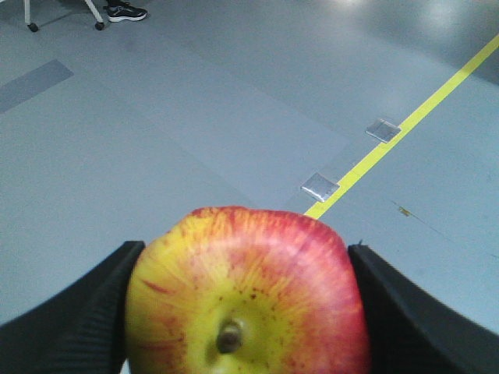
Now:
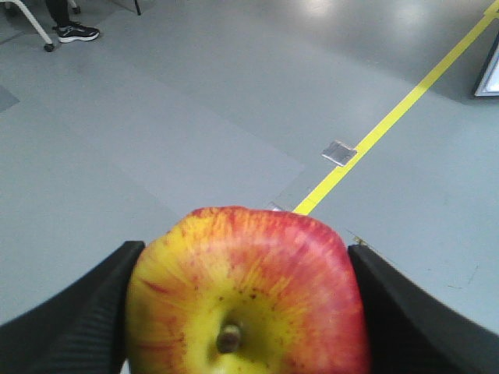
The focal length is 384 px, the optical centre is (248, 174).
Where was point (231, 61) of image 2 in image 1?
[275, 42]
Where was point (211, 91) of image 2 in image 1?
[256, 70]
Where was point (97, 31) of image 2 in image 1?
[145, 12]
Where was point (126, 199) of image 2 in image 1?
[178, 166]
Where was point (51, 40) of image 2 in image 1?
[102, 19]
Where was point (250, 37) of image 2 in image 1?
[293, 20]
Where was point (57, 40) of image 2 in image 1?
[107, 19]
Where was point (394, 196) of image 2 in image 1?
[438, 172]
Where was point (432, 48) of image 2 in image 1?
[474, 36]
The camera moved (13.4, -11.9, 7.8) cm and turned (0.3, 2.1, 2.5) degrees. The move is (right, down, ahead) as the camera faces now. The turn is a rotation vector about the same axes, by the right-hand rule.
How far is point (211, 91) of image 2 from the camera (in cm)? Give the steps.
In image 1: (256, 70)
Lens distortion: small
Corrected for the turn = (256, 70) rotated by (-0.3, -2.1, -2.5) degrees = (237, 72)
Disparity in x = 237 - 211 = 26 px
Pixels from centre = 237 - 248 = -11 px
Depth = (focal length * move right - pixels from centre * move ahead) / disparity = (384 * 13.4 - (-11) * 7.8) / 26 = (5145.6 - (-85.8)) / 26 = 5231.4 / 26 = 201.2 cm
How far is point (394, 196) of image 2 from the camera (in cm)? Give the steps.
In image 1: (438, 172)
Lens distortion: small
Corrected for the turn = (438, 172) rotated by (-0.3, -2.1, -2.5) degrees = (421, 166)
Disparity in y = 166 - 196 = -30 px
Pixels from centre = 166 - 174 = -8 px
Depth = (focal length * move down - pixels from centre * move ahead) / disparity = (384 * (-11.9) - (-8) * 7.8) / (-30) = (-4569.6 - (-62.4)) / (-30) = -4507.2 / (-30) = 150.2 cm
